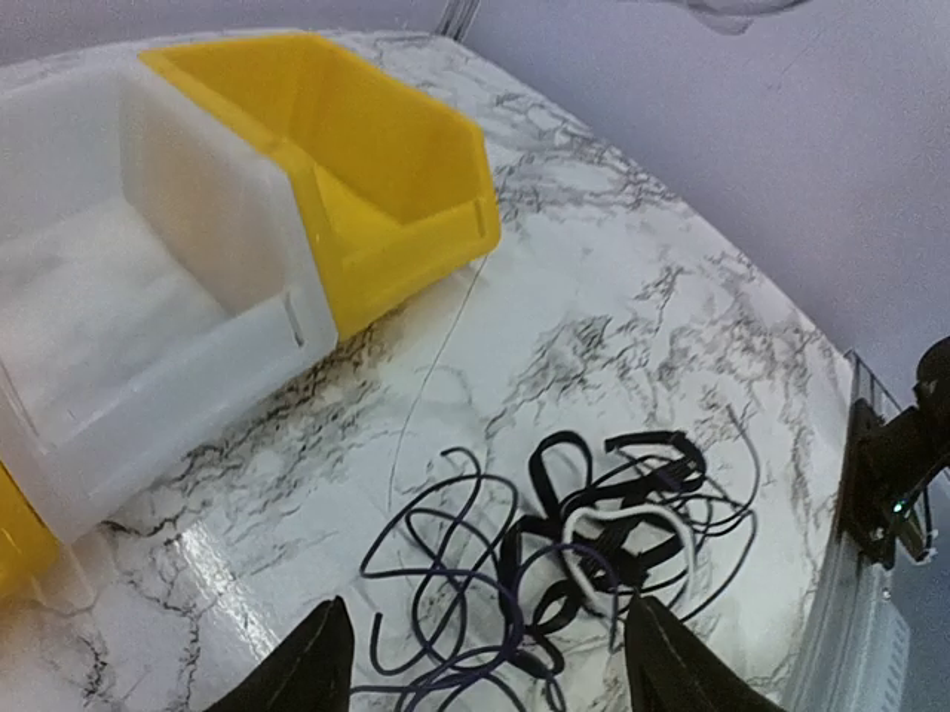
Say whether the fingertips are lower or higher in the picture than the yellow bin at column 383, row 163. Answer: lower
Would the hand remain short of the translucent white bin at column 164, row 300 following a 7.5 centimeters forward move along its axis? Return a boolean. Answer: true
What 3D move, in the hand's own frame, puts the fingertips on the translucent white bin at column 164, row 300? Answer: 14.3 centimeters to the left / 3.5 centimeters up / 12.1 centimeters forward
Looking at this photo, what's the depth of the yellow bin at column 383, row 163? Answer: 26.7 centimeters
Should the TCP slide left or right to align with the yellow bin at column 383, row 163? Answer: left
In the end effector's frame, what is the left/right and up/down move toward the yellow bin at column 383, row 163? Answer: 5.9 centimeters to the left / 8.1 centimeters up
